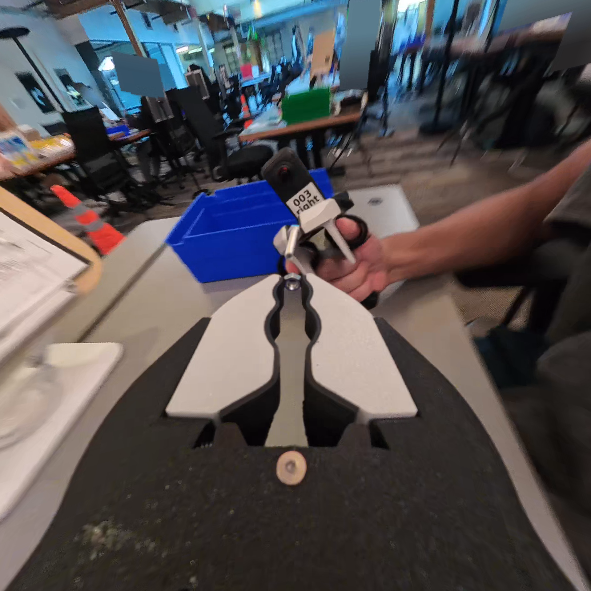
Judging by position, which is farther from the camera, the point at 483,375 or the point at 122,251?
the point at 122,251

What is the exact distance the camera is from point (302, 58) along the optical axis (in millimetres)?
4795

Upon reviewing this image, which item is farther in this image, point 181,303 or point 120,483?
point 181,303

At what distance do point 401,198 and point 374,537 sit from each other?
0.648m

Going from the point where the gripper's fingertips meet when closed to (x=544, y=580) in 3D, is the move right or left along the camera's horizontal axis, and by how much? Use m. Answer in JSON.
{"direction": "right", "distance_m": 0.040}

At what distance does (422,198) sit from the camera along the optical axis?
2.006m

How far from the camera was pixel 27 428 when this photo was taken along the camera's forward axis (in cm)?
30.4

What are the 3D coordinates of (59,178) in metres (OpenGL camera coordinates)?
(-2.628, 1.306, -2.766)

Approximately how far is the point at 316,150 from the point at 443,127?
173.1cm

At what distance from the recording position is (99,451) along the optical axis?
0.055 metres

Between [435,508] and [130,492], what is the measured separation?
0.055 metres

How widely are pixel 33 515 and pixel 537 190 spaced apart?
690mm

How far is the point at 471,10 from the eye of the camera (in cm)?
371.5

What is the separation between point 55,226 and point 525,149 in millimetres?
3321

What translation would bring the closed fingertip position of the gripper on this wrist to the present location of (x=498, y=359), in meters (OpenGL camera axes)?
(0.314, -0.109, -0.240)

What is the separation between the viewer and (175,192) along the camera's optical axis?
3.378 m

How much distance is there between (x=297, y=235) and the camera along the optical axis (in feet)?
0.563

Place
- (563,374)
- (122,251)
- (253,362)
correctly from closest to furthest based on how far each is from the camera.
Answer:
(253,362) < (563,374) < (122,251)

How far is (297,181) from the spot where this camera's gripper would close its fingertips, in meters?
0.193

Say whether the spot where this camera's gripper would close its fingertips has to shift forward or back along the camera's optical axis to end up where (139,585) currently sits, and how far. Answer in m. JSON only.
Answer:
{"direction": "back", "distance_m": 0.107}

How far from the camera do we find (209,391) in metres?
0.068

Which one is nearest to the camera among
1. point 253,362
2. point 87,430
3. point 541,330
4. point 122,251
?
point 253,362

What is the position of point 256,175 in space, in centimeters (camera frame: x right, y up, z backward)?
(-34.3, 105.9, -218.5)

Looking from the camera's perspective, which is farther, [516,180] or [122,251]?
[516,180]

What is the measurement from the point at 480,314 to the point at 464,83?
3.717m

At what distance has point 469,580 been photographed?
3.7 cm

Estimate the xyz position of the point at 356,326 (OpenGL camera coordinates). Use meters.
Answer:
(0.022, -0.011, -0.090)
